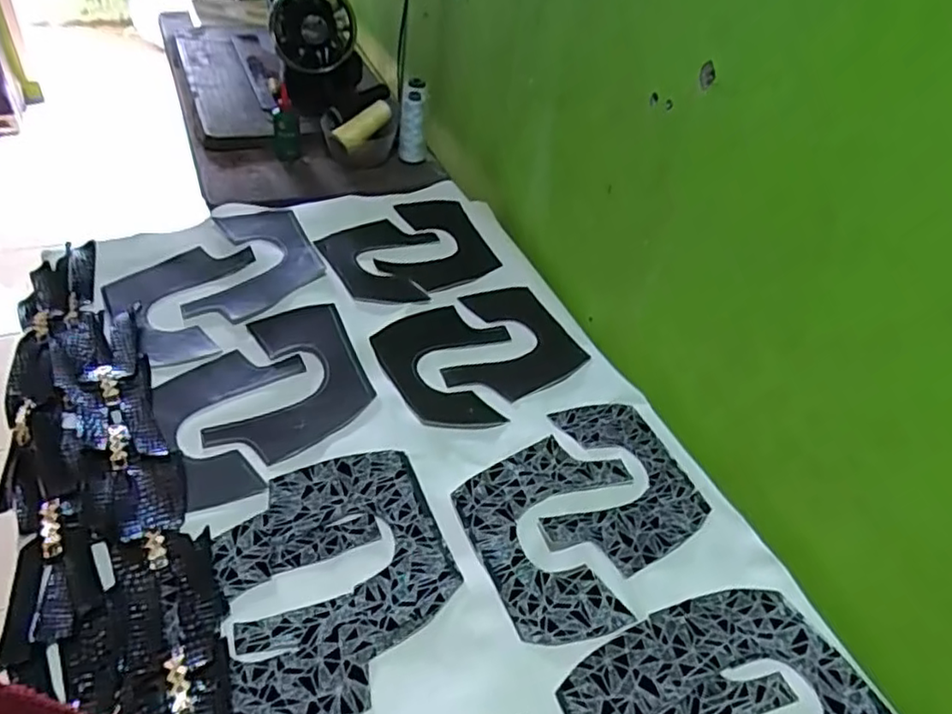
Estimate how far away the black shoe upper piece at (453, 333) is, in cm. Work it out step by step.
Opposite edges: (405, 402), (542, 304)
True span ≈ 20.1 cm
Span in pixels = √((542 − 405)² + (402 − 304)²) = 168 px
Focal length ≈ 650 px
Distance = focal length × true span / span in pixels = 650 × 20.1 / 168 = 77.8 cm
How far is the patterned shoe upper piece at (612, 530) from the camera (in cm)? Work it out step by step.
Opposite edges: (499, 595), (675, 459)
True span ≈ 21.2 cm
Span in pixels = √((675 − 499)² + (595 − 459)²) = 222 px
Distance = focal length × true span / span in pixels = 650 × 21.2 / 222 = 62.1 cm
